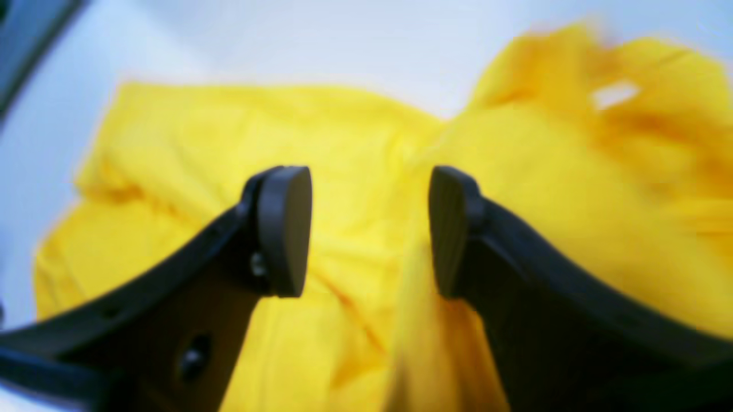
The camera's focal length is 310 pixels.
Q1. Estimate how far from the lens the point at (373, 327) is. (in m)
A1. 0.208

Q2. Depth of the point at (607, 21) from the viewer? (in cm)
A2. 24.3

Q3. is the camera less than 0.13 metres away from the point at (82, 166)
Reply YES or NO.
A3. NO

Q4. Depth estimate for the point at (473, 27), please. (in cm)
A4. 26.5

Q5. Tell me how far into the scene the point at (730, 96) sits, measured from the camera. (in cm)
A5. 19.8

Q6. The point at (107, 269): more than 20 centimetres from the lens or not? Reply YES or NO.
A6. YES

